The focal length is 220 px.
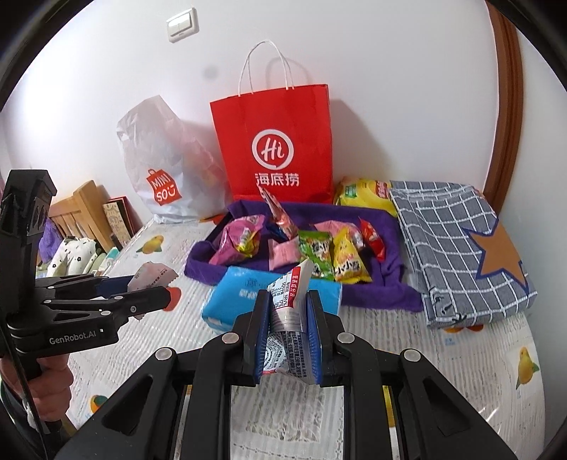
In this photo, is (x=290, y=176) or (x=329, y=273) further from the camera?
(x=290, y=176)

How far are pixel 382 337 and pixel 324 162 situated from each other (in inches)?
12.35

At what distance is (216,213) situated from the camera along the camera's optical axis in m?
0.517

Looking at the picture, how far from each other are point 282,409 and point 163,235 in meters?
0.468

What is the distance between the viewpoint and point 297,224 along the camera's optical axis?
44.7 cm

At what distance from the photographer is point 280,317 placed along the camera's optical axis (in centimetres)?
10.2

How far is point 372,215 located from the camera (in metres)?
0.411

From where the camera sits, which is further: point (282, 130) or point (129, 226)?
point (129, 226)

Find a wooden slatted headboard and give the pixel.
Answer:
[76, 209]

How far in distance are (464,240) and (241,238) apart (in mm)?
418

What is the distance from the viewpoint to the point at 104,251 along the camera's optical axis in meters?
0.814

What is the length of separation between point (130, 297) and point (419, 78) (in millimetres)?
599

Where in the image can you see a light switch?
[182, 25]

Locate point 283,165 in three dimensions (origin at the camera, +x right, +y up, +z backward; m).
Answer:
(-0.010, 0.148, -0.414)

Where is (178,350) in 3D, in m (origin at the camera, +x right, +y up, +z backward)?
(-0.155, -0.155, -0.250)

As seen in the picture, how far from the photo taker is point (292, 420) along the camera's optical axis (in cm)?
17.5

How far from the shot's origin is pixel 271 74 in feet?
1.257

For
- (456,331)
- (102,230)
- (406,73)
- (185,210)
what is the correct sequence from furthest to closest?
(102,230)
(185,210)
(406,73)
(456,331)

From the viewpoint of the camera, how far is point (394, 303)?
0.886ft
